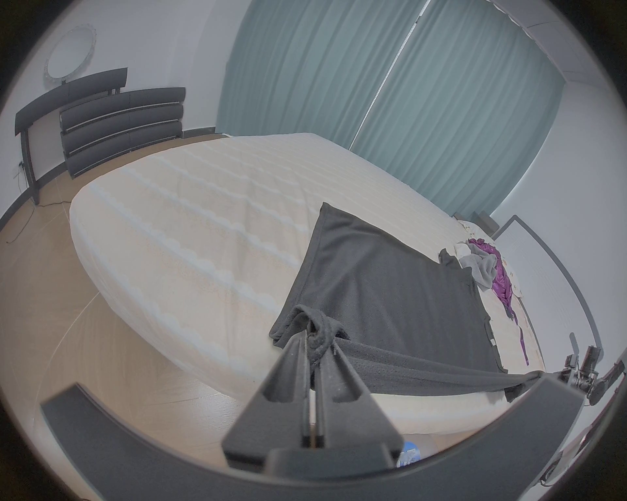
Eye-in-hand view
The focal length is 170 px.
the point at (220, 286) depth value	18 centimeters.
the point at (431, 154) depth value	125 centimeters.
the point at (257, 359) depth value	15 centimeters.
